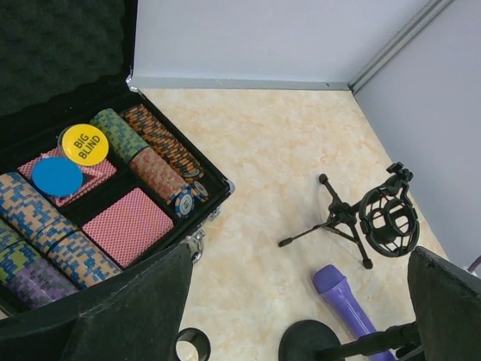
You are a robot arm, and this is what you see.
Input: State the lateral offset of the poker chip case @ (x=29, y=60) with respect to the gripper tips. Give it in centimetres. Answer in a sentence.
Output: The sideways correction needed to align the end effector with the poker chip case is 27.9 cm to the left.
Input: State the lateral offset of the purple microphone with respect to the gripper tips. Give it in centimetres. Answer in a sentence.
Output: The sideways correction needed to align the end effector with the purple microphone is 5.0 cm to the right.
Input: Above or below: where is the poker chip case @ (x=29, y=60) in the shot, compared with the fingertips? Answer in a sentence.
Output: The poker chip case @ (x=29, y=60) appears above the fingertips in the shot.
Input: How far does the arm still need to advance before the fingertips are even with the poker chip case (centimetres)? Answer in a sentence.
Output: Measured along the approach axis, the fingertips are short of the poker chip case by 28.4 cm.
